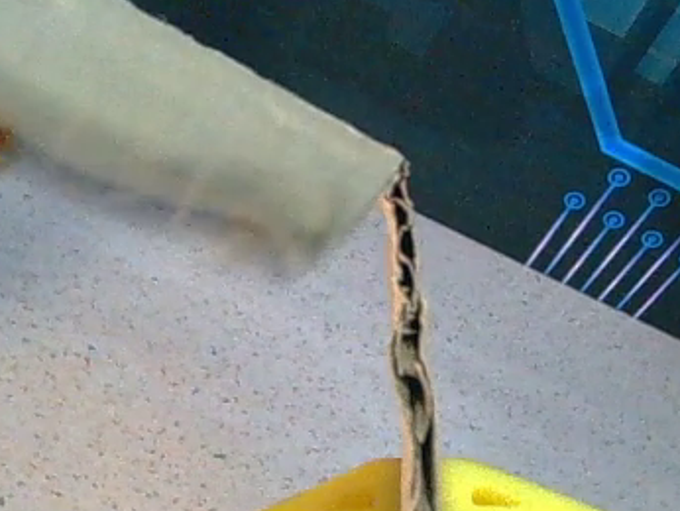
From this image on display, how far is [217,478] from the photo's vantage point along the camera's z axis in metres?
0.481

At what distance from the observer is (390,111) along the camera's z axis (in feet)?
2.044

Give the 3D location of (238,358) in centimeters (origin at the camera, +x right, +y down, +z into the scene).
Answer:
(-6.8, 7.0, 53.8)

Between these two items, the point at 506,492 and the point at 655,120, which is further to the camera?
the point at 655,120

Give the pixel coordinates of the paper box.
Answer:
(407,323)

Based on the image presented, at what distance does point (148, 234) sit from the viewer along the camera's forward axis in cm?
58.0

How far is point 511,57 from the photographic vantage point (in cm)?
55.8

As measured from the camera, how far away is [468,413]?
1.852ft

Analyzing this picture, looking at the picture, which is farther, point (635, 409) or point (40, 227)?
point (635, 409)

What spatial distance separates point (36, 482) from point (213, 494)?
9.8 centimetres

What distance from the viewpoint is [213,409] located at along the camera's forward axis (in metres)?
0.509

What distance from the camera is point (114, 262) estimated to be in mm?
557

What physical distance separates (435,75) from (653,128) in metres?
0.171

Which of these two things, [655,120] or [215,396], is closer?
[215,396]

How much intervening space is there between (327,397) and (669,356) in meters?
0.326

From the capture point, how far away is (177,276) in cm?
56.5

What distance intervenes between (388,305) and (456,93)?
175 mm

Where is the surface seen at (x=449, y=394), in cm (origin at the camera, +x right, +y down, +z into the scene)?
(8.1, 10.2, 57.1)
